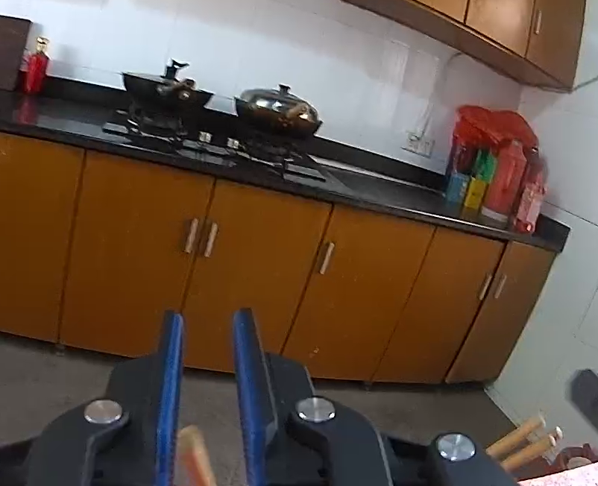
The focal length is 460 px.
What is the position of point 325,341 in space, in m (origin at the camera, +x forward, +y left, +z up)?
(1.580, -0.099, -0.340)

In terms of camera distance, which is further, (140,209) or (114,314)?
(114,314)

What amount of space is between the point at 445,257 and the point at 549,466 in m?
1.035

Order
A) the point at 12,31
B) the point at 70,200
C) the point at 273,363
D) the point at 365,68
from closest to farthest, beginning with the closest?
1. the point at 273,363
2. the point at 70,200
3. the point at 12,31
4. the point at 365,68

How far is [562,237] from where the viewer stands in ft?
5.830

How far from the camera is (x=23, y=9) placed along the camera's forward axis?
1.335 metres

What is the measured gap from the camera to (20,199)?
109.9 cm

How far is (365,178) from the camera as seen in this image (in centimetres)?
179.0

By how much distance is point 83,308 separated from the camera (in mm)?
1280

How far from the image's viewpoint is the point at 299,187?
1.333m

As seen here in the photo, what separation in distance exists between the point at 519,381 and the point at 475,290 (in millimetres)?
572

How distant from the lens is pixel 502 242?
165.9cm

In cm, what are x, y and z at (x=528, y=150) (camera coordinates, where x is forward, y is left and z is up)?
(186.2, -105.4, 38.9)

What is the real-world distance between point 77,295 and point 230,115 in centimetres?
85.5

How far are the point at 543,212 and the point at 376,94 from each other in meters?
0.951

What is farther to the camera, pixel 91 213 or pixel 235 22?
pixel 235 22

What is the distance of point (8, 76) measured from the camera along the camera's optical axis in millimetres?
1351
